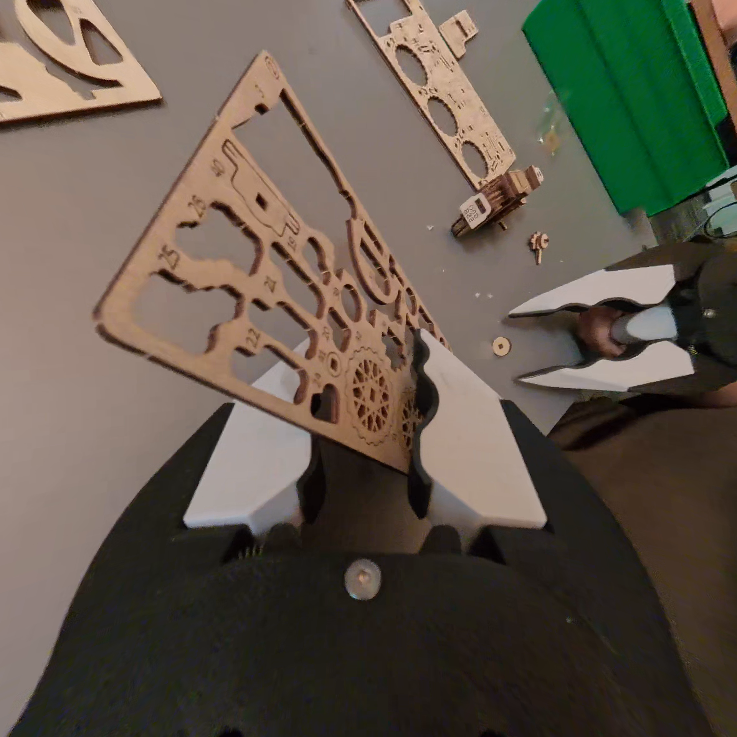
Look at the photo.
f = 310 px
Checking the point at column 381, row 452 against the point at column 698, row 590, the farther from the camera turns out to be the point at column 698, row 590.
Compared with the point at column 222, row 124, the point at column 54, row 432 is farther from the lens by 1.4 inches.
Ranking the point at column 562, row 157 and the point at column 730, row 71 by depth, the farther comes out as the point at column 730, row 71.
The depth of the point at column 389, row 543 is 6.2 inches.
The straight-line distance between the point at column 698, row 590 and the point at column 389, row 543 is 8.5 inches.
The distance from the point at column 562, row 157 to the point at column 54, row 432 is 19.7 inches.
